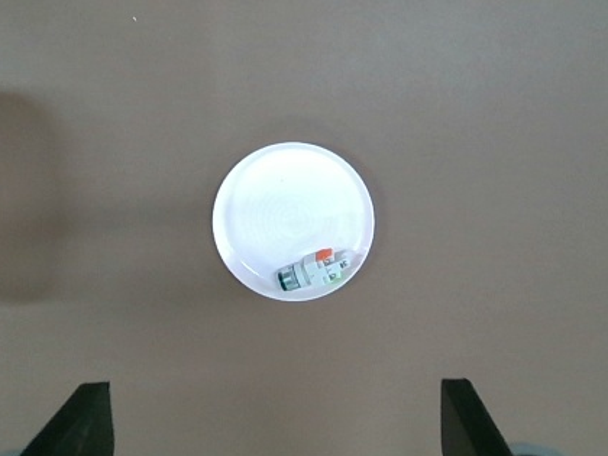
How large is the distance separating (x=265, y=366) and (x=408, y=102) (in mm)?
361

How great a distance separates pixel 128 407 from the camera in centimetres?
71.7

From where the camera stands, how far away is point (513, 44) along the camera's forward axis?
1.996 ft

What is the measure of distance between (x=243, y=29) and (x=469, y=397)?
0.558m

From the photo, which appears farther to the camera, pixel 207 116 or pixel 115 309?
pixel 115 309

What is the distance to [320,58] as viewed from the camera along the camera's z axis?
0.620 metres

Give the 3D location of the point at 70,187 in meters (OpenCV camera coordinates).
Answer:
(-0.275, -0.048, 0.661)

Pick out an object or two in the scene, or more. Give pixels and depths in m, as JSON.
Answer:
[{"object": "pale pink plate", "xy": [267, 207], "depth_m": 0.655}]

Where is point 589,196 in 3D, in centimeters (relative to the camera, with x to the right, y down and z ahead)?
(33.2, -3.7, 64.1)

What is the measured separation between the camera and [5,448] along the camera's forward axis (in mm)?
734

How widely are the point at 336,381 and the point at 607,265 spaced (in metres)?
0.351

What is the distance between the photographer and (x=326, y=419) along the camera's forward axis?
0.711 metres

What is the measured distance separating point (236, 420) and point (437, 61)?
49.6 cm

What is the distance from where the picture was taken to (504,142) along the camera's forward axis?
0.632m

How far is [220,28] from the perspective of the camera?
616mm

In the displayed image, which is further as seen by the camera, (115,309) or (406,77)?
(115,309)

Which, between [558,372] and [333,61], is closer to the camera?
[333,61]

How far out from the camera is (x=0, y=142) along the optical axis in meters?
0.652
